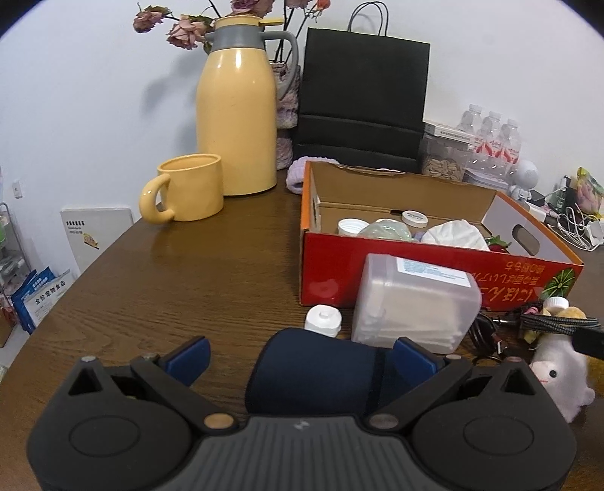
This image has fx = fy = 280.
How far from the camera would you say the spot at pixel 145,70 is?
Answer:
Maybe 522 millimetres.
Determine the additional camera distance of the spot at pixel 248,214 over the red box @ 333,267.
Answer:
About 176 millimetres.
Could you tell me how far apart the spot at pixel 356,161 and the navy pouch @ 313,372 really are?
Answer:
They're about 489 millimetres apart.
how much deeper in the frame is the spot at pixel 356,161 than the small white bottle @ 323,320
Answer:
My estimate is 327 millimetres.
